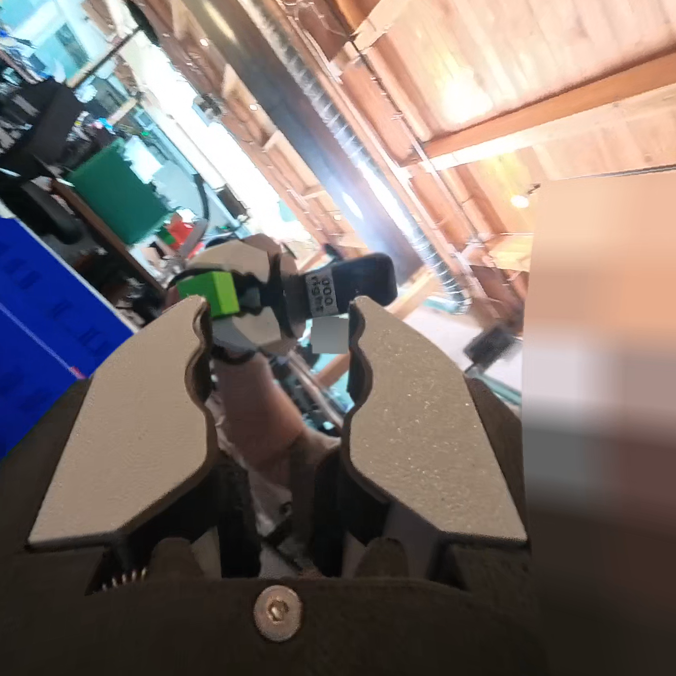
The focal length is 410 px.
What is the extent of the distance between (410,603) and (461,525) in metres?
0.018

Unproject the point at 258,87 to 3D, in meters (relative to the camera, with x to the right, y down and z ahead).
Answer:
(-0.839, -2.584, 4.079)

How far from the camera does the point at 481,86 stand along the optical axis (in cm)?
340.2

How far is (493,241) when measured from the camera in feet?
15.293

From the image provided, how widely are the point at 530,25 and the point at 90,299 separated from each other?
3374mm

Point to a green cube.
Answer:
(208, 292)

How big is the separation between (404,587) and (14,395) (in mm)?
344

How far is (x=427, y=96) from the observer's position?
391.0 cm

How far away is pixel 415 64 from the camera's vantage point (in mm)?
3708

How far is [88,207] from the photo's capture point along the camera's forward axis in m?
1.755

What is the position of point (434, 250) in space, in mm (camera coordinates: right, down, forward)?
(946, -915, 4397)

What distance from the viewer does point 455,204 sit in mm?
3979

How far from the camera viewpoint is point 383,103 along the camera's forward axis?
416.4cm

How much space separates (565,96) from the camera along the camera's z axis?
2876mm

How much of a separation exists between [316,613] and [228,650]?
0.036ft
